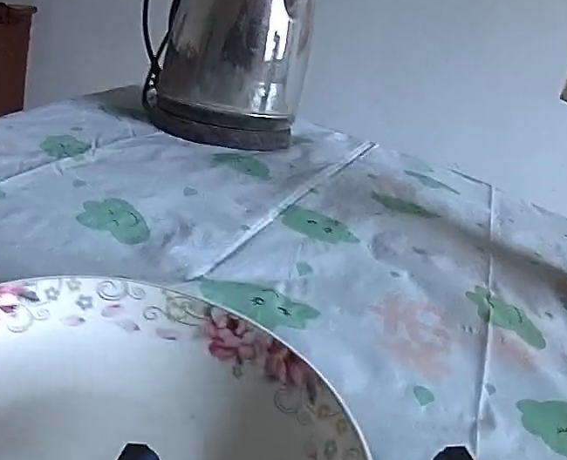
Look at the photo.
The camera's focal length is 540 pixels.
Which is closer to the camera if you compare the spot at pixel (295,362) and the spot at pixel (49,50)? The spot at pixel (295,362).
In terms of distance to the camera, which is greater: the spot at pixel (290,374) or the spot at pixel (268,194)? The spot at pixel (268,194).
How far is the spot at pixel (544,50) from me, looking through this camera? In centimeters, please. ~149.3 cm.
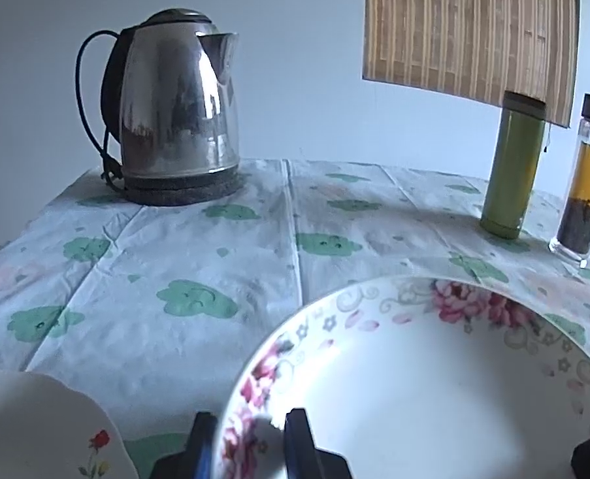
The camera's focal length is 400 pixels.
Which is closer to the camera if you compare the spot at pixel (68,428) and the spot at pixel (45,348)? The spot at pixel (68,428).
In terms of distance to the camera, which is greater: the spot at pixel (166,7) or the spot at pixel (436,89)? The spot at pixel (436,89).
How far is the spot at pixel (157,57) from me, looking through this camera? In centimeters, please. ~42.4 cm.
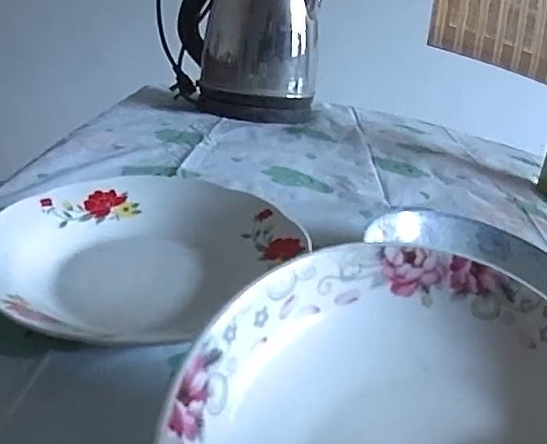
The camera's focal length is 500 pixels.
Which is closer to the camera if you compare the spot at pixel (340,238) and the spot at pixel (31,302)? The spot at pixel (31,302).
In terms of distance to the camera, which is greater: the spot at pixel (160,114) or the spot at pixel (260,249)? The spot at pixel (160,114).
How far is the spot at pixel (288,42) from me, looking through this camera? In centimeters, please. ~62.1 cm.
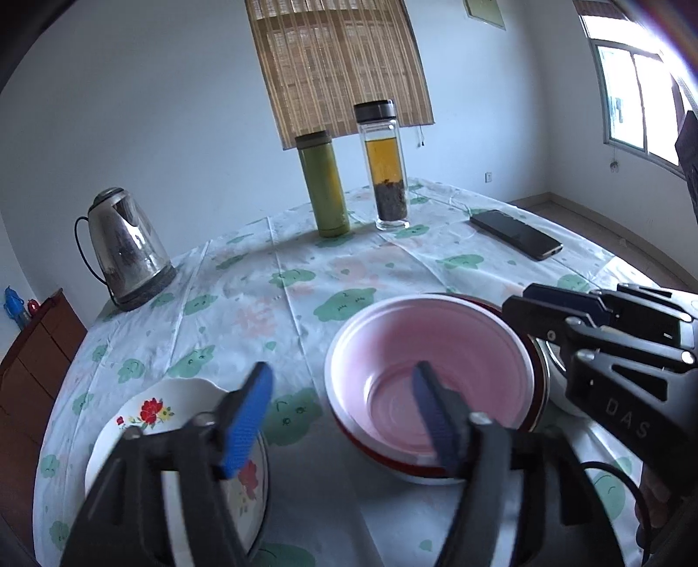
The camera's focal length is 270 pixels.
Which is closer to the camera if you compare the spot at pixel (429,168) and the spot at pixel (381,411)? The spot at pixel (381,411).
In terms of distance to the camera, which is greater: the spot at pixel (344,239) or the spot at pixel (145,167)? The spot at pixel (145,167).
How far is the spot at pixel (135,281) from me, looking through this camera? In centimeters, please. ~41.7 cm.
